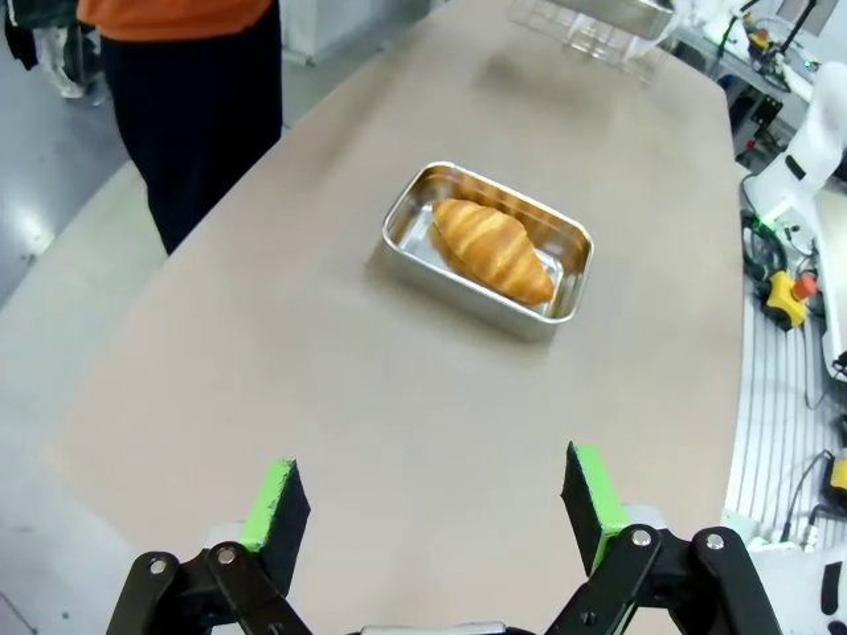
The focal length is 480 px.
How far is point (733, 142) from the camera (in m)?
1.608
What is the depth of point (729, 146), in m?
0.717
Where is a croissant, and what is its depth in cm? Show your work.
Location: (486, 238)
Opposite edges: (447, 198), (548, 299)
Size in the image = sqrt((548 - 447)**2 + (299 - 198)**2) = 143 px
Physical size ~ 14.1 cm
Distance = focal length * physical size / size in the image = 480 * 14.1 / 143 = 47.3 cm
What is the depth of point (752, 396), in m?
0.640
